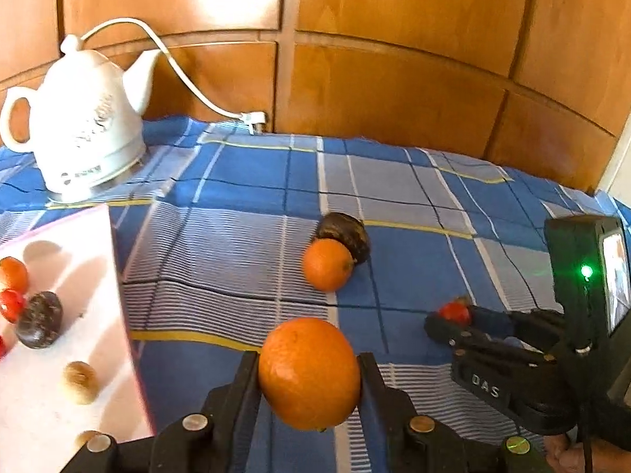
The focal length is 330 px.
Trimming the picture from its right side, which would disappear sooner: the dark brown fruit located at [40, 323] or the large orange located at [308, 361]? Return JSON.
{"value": "the large orange"}
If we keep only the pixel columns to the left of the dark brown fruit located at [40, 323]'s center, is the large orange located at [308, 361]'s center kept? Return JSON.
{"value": "no"}
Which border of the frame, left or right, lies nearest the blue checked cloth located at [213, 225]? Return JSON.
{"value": "left"}
